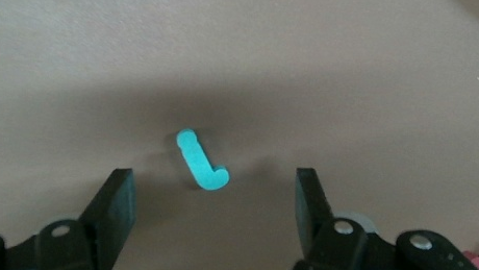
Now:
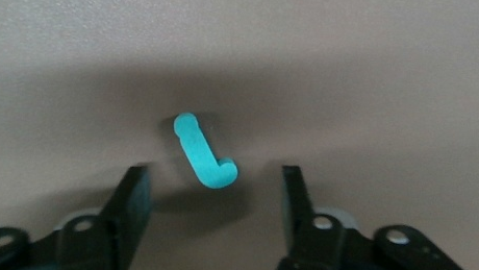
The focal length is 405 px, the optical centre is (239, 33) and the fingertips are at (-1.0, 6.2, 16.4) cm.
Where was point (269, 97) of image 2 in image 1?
[256, 114]
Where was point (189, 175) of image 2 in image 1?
[189, 180]
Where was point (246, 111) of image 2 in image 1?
[237, 126]
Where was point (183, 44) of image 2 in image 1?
[184, 72]
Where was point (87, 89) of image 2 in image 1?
[94, 109]
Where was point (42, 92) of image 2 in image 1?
[48, 111]
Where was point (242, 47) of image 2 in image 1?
[232, 74]
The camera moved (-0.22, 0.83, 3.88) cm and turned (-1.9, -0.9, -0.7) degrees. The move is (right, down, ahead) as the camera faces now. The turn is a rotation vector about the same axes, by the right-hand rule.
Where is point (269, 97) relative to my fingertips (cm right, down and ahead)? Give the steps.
Match in image 1: (256, 114)
Lens distortion: small
Corrected for the turn = (256, 114) rotated by (1.9, 0.9, 0.7) degrees = (261, 100)
Shift in x = 261 − 269 = -8 px, too small to triangulate
Depth by eye ≈ 17.2 cm
Right of the camera = (x − centre x) × depth ÷ focal length = (269 − 239) × 17.2 ÷ 405 = 1.3 cm
Down from the camera = (y − centre y) × depth ÷ focal length = (97 − 33) × 17.2 ÷ 405 = 2.7 cm
From the fingertips = (right, down, depth) − fingertips = (1.3, 2.7, 17.2) − (-1.0, 6.2, 16.4) = (2.3, -3.5, 0.8) cm
Would closing now pinch that exact spot? no
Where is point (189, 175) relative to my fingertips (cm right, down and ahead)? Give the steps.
Match in image 1: (189, 180)
Lens distortion: small
Corrected for the turn = (189, 180) rotated by (1.9, 0.9, 0.7) degrees = (194, 164)
Shift in y = 164 − 175 = -11 px
Pixels from centre = 164 − 33 = 131 px
Depth = (focal length × move down − pixels from centre × move ahead) ÷ shift = (405 × 0.83 − 131 × 3.88) ÷ (-11) = (336.15 − 508.28) ÷ (-11) = -172.13 ÷ (-11) = 15.6 cm
Right of the camera = (x − centre x) × depth ÷ focal length = (189 − 239) × 15.6 ÷ 405 = -1.9 cm
Down from the camera = (y − centre y) × depth ÷ focal length = (175 − 33) × 15.6 ÷ 405 = 5.5 cm
From the fingertips = (right, down, depth) − fingertips = (-1.9, 5.5, 15.6) − (-1.0, 6.2, 16.4) = (-0.9, -0.7, -0.8) cm
Would closing now pinch that exact spot? yes
